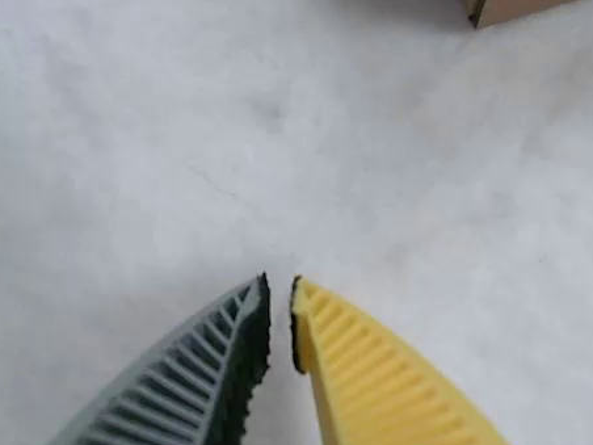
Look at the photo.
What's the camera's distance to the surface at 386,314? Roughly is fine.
approx. 145 millimeters
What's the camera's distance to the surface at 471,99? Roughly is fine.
approx. 145 millimeters
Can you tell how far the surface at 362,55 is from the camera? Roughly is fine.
approx. 149 millimeters
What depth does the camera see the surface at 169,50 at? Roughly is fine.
approx. 155 millimeters
